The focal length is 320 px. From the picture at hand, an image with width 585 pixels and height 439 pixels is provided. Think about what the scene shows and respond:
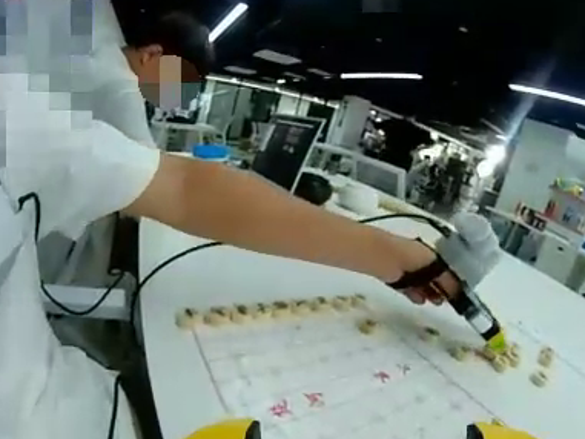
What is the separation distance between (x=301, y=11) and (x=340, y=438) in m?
4.496

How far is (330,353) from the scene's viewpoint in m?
0.337

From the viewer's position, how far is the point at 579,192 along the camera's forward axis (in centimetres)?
283.8

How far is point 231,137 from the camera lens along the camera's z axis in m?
5.487

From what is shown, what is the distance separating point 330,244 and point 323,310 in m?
0.109

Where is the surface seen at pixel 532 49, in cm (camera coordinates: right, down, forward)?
(232.8, -198.4, 242.3)

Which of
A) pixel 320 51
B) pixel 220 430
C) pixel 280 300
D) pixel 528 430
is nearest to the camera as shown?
pixel 220 430

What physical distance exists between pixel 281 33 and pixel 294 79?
4.573 feet

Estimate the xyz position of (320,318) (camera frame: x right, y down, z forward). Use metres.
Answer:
(0.034, 0.127, 0.405)

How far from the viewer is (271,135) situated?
3.622ft

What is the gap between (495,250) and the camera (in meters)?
0.349

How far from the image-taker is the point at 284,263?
1.852ft

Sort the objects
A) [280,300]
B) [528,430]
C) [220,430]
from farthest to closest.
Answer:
[280,300]
[528,430]
[220,430]

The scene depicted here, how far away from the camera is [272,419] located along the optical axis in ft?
0.772

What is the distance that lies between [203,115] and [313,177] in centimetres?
508.5

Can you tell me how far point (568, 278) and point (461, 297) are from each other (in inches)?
123.05

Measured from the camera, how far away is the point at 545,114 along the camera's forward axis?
3.812 meters

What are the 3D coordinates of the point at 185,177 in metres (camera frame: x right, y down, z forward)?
(-0.121, -0.050, 0.351)

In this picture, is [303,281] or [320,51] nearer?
[303,281]

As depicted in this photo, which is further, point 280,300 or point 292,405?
point 280,300

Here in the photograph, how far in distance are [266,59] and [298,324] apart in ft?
19.260

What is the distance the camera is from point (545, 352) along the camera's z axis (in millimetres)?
370

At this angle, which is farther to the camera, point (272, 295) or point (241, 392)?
point (272, 295)
